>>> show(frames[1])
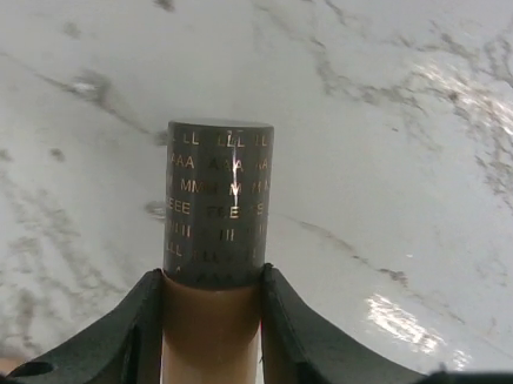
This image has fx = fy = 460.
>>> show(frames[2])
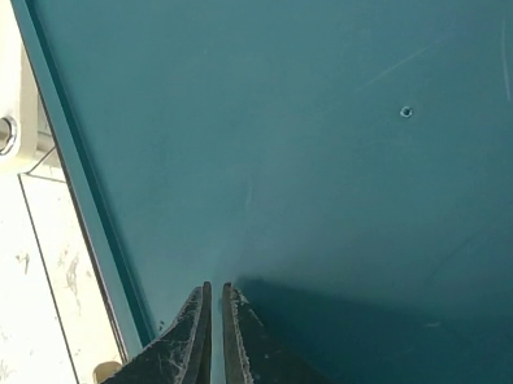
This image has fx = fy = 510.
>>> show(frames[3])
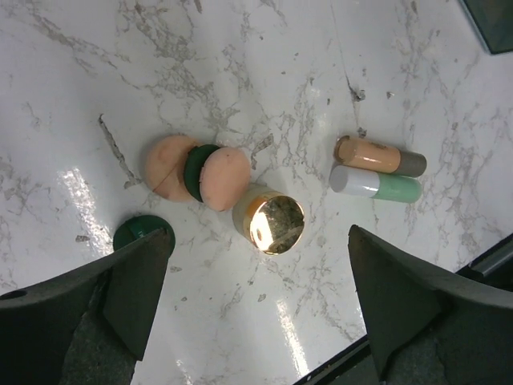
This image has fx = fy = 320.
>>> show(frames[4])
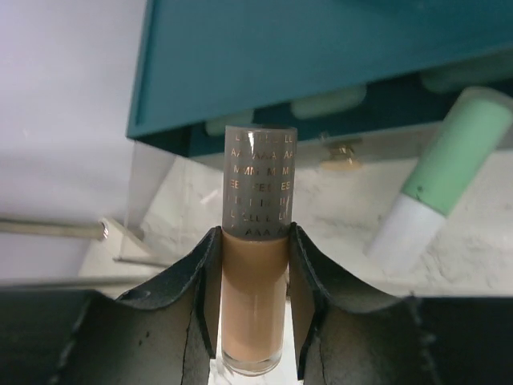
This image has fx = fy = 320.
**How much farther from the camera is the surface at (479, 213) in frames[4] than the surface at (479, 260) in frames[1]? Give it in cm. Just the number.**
6.8

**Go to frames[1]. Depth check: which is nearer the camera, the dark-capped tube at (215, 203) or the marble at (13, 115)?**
dark-capped tube

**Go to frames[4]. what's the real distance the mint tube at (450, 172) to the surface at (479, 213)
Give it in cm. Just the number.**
11.4

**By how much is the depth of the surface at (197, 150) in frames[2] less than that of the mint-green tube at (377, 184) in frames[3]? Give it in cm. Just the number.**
17.7

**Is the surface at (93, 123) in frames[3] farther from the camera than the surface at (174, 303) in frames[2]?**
yes

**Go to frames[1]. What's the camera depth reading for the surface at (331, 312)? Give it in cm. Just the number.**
20.4

